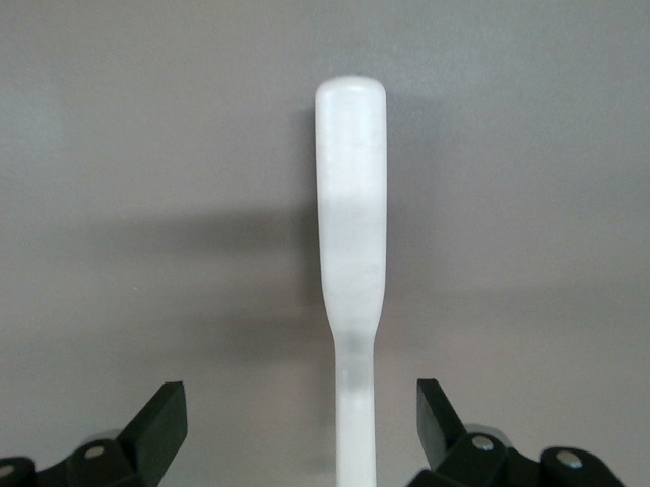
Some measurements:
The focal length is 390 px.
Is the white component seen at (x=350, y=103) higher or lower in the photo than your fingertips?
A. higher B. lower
A.
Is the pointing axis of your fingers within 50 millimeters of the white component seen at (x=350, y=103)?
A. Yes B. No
B.
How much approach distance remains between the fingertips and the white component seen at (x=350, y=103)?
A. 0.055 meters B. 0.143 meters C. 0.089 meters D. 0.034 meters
A.
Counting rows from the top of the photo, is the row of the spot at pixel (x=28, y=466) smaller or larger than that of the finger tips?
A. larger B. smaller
A.
